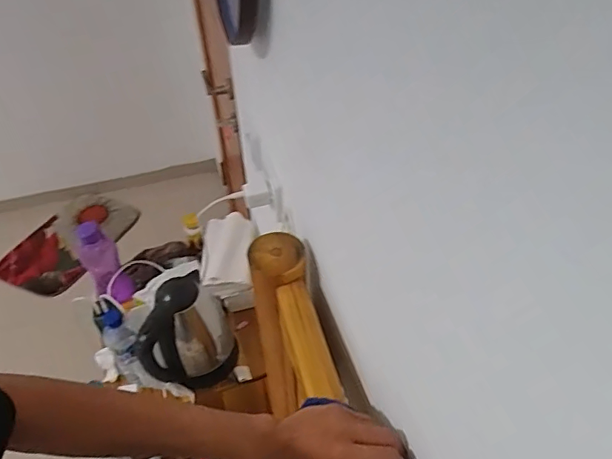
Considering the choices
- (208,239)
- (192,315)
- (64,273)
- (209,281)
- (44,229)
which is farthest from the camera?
(44,229)

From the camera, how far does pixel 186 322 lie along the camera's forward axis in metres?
0.922

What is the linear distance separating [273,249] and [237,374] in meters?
0.502

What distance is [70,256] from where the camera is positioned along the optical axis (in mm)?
2072

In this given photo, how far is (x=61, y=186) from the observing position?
2.233 m

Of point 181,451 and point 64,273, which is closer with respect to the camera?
point 181,451

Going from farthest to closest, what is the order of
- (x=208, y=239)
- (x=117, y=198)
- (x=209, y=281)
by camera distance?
1. (x=117, y=198)
2. (x=208, y=239)
3. (x=209, y=281)

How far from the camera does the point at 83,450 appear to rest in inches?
15.72

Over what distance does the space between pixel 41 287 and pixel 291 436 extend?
1876mm

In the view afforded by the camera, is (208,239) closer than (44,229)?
Yes

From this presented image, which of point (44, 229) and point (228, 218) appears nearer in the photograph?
point (228, 218)

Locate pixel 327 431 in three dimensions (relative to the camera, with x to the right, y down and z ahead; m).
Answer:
(0.019, 0.174, 0.406)

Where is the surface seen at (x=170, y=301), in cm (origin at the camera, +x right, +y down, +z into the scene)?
(-25.7, 13.6, 88.9)

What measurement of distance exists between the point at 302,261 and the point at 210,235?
62.6cm

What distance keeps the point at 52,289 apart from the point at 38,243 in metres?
0.308

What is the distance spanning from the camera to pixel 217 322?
1.047 meters

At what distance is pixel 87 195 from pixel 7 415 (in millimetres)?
2142

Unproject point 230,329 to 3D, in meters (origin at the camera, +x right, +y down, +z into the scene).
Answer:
(-0.183, 0.244, 1.145)

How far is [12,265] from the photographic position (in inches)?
78.71

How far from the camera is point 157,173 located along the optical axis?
7.898 feet

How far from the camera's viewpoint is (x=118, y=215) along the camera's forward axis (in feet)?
7.337

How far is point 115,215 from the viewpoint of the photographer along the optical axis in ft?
7.326

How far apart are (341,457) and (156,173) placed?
7.260 feet
